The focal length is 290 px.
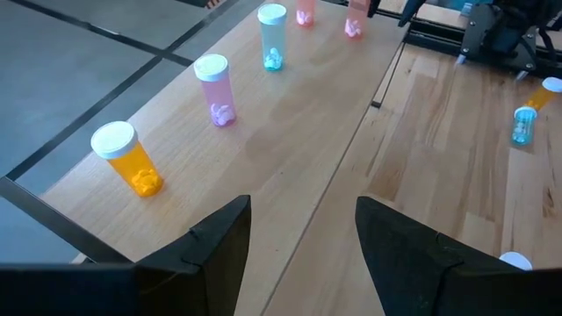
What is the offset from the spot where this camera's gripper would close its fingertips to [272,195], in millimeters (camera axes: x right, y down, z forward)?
(-18, 8, 112)

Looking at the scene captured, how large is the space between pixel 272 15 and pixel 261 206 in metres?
0.178

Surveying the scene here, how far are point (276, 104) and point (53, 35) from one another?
105.38 inches

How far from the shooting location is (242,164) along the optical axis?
23.9 cm

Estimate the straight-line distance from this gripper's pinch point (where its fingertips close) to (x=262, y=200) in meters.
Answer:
0.114

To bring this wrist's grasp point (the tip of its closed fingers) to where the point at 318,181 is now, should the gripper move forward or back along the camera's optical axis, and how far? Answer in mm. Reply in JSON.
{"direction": "forward", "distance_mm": 119}

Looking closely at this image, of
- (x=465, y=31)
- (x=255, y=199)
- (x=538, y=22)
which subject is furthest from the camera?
(x=465, y=31)

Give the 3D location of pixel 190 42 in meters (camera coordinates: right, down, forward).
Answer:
(-0.670, -0.861, 2.065)

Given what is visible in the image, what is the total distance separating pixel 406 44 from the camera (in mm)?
589

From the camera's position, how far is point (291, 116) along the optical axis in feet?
0.887

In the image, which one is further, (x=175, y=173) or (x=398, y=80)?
(x=398, y=80)

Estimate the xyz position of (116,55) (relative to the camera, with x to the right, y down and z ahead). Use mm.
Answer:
(-1169, -736, 1979)

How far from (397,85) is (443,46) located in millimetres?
153

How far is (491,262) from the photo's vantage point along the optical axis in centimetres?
6.1

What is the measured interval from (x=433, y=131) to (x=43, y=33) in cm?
281.4

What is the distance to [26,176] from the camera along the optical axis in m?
1.403

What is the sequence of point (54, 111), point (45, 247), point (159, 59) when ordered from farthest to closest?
point (159, 59)
point (54, 111)
point (45, 247)

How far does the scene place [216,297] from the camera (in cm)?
6.4

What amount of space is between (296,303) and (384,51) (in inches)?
11.91

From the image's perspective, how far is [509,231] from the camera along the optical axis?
35.6 centimetres

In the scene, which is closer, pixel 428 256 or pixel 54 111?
pixel 428 256

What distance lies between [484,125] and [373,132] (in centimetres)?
18.3

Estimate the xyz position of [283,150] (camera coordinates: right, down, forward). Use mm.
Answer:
(0, -9, 247)

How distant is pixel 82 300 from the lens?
0.035 m

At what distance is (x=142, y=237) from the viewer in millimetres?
204

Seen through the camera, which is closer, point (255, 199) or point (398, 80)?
point (255, 199)

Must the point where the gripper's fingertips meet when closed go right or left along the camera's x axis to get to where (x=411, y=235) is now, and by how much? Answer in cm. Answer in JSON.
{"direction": "right", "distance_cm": 2.3}
